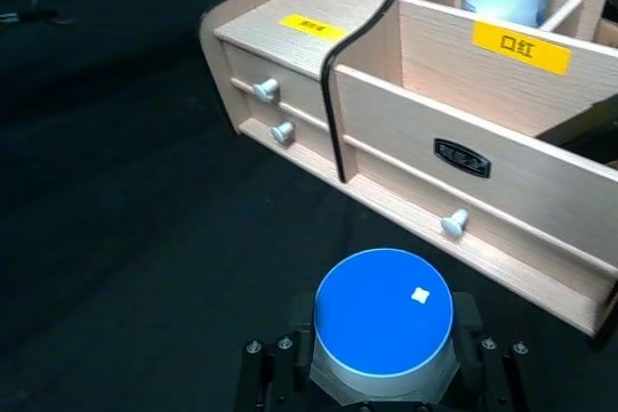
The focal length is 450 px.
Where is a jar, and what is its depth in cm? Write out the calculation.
Position in the image: (383, 316)
Edges: (314, 324), (450, 324)
Size in pixels = 450 - 314 = 136 px
Actual size ≈ 4.5 cm
Depth = focal length * actual size / size in pixels = 450 * 4.5 / 136 = 14.9 cm
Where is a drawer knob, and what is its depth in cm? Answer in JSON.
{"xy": [454, 225], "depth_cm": 23.0}
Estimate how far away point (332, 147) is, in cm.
26.6
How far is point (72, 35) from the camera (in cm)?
50.2
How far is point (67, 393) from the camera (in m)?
0.217
